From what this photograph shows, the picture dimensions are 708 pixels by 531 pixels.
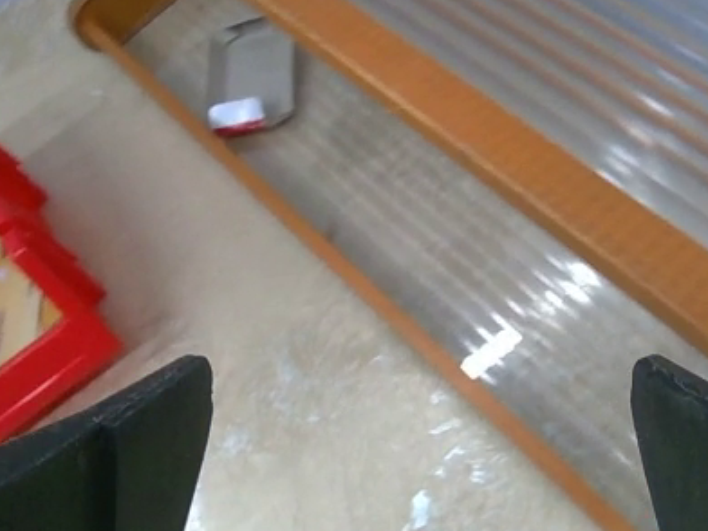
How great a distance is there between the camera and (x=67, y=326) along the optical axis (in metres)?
0.36

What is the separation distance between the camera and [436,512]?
30.9 centimetres

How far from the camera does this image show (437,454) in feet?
1.05

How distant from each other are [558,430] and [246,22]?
312mm

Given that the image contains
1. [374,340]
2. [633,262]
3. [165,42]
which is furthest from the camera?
[165,42]

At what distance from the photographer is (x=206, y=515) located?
0.34 metres

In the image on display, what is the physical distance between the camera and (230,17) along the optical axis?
489mm

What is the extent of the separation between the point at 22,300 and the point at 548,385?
295 millimetres

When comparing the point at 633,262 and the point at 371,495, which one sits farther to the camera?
the point at 371,495

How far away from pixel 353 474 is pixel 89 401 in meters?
0.16

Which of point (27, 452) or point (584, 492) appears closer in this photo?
point (27, 452)

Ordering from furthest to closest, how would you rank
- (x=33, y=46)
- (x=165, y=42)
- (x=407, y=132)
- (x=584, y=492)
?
(x=33, y=46) > (x=165, y=42) > (x=407, y=132) > (x=584, y=492)

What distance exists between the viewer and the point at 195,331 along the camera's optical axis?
38.7 centimetres

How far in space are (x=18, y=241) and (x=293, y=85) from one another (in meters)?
0.18

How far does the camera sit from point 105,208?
1.465 ft

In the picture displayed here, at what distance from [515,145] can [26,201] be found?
31.4cm

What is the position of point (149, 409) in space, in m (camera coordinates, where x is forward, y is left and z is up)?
(0.119, 0.033, -0.024)

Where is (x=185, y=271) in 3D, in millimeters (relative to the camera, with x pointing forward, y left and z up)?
(407, 93, -4)

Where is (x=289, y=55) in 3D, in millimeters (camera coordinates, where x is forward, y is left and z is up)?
(443, 38, 128)

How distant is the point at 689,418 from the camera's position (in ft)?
0.37

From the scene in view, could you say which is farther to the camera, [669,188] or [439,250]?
[439,250]

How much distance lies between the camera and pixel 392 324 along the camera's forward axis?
0.32 metres

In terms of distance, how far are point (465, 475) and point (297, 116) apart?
236mm
